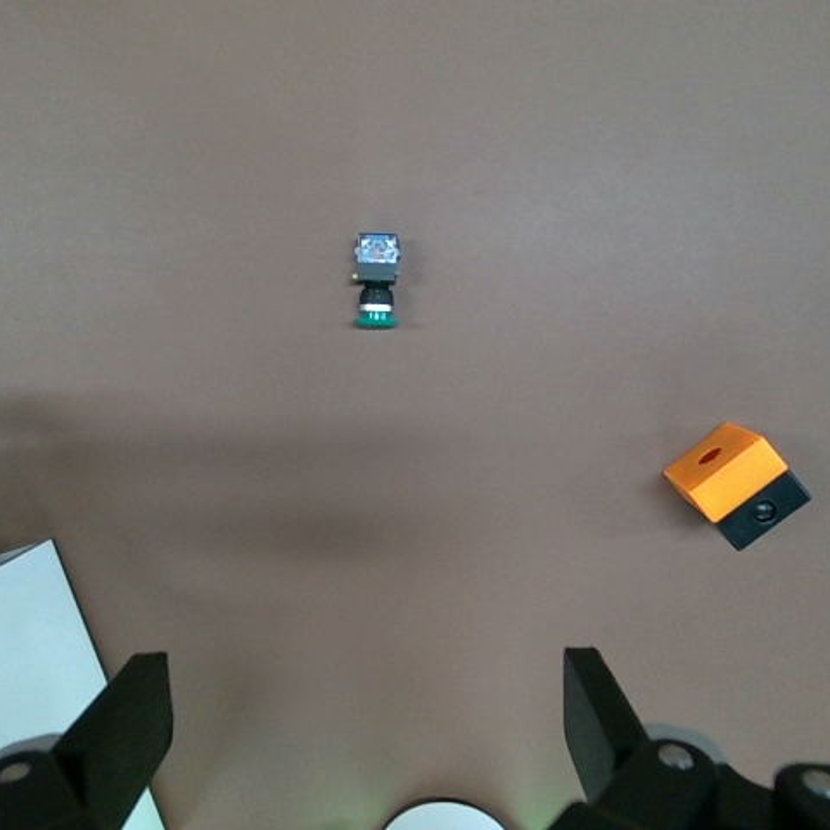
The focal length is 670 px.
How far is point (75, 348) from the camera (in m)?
0.628
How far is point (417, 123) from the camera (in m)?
0.569
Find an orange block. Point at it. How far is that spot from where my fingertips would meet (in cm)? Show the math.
Where the fingertips would meet: at (367, 661), depth ≈ 16.4 cm
Orange block: at (732, 462), depth ≈ 51.9 cm
Ahead = object depth - fingertip depth = 51.9 - 16.4 = 35.5 cm
Right of the fingertips ≈ 26.1 cm
Down from the fingertips ≈ -2.5 cm
Straight-line distance = √(ahead² + right² + down²) = √(35.5² + 26.1² + (-2.5)²) = 44.1 cm
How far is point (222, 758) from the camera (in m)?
0.686
